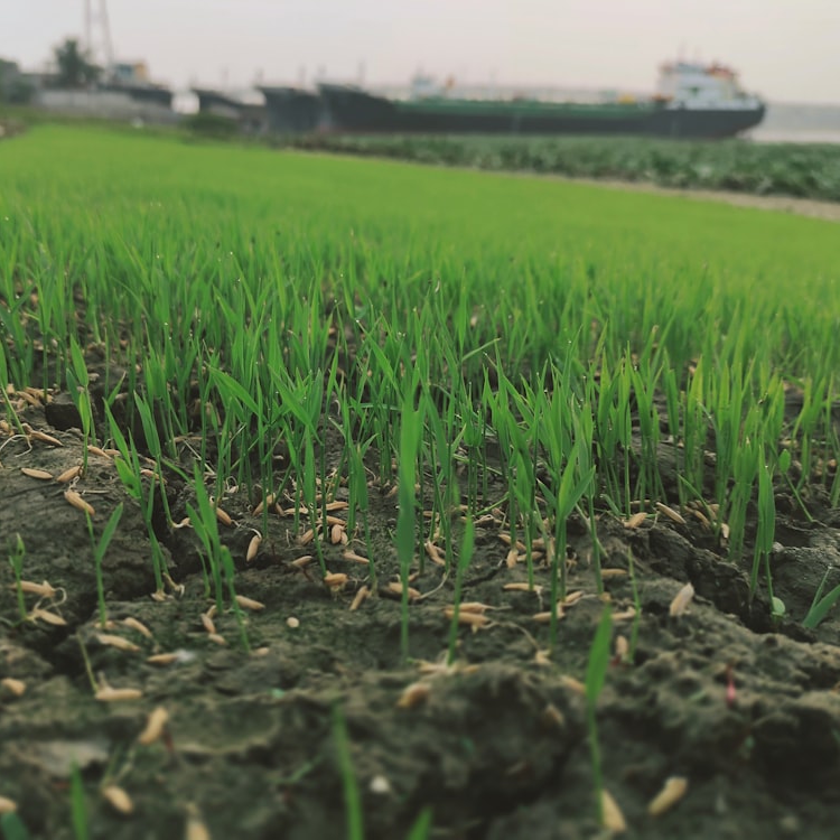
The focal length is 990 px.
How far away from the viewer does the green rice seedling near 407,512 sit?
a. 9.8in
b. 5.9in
b
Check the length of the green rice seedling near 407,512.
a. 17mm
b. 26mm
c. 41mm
c
